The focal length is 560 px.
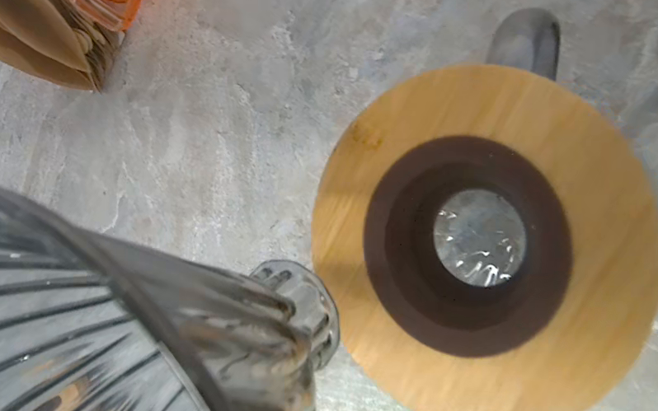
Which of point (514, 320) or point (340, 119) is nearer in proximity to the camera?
point (514, 320)

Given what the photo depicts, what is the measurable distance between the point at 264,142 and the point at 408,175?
0.171 meters

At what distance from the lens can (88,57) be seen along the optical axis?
0.374 meters

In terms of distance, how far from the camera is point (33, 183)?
0.432 m

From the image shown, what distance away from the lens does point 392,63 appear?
0.289 m

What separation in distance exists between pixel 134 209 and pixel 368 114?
252 millimetres

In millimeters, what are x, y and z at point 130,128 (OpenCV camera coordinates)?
(-141, -52, 379)

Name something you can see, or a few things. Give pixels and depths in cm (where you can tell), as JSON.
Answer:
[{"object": "clear ribbed glass dripper", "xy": [58, 403]}, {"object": "wooden collar", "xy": [599, 180], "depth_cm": 14.8}]

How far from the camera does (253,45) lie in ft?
1.080

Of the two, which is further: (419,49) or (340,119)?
(340,119)

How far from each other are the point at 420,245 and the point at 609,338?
58mm

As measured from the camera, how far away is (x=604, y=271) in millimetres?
149

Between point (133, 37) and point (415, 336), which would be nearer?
point (415, 336)

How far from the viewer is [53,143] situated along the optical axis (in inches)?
16.52

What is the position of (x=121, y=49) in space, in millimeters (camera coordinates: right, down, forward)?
(-149, -105, 381)

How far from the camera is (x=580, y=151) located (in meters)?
0.150

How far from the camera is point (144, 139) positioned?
0.373 metres

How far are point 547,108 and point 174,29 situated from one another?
10.84 inches
